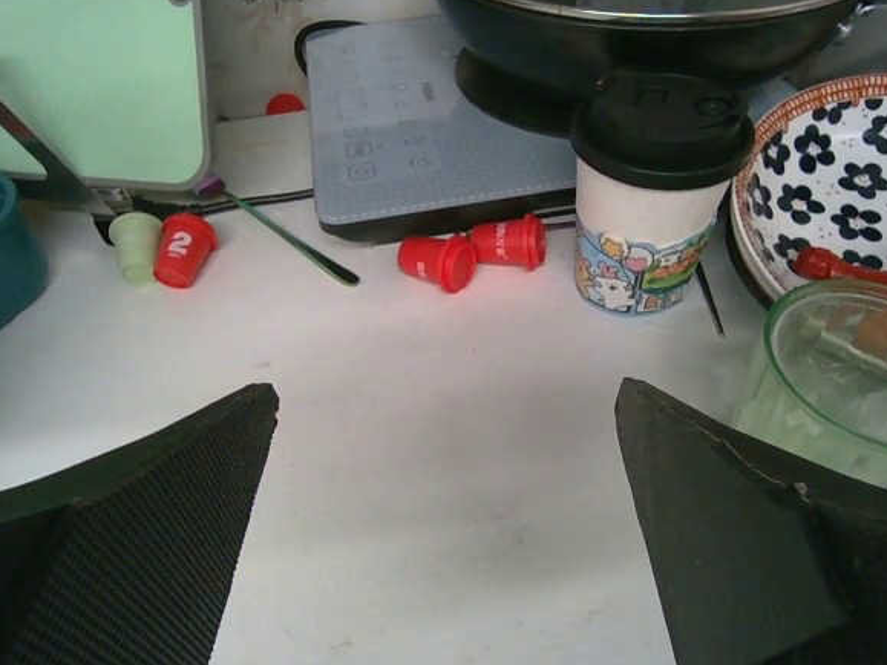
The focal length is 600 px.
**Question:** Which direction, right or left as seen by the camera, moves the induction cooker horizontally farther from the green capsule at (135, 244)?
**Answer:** Right.

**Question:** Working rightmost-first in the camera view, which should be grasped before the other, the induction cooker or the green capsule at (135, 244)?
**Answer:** The induction cooker.

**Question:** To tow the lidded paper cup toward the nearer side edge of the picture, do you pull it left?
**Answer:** No.

